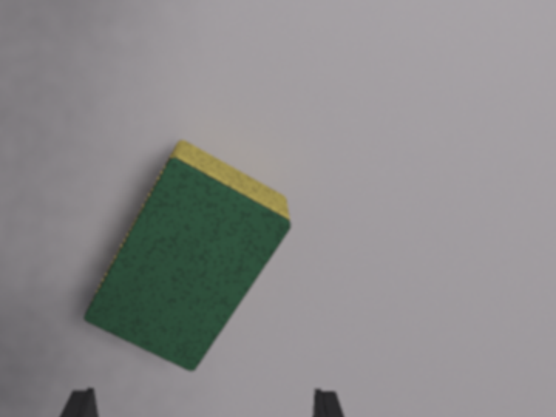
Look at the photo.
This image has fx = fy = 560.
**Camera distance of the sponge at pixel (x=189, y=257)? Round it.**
The sponge at pixel (x=189, y=257) sits 11 inches from the camera.

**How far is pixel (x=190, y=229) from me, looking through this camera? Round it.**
From where the picture was taken, pixel (x=190, y=229) is about 11 inches away.

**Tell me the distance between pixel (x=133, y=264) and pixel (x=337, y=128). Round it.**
The estimated distance from pixel (x=337, y=128) to pixel (x=133, y=264) is 5 inches.

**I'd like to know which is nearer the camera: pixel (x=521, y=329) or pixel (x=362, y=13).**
Comparing pixel (x=521, y=329) with pixel (x=362, y=13), the nearer to the camera is pixel (x=362, y=13).

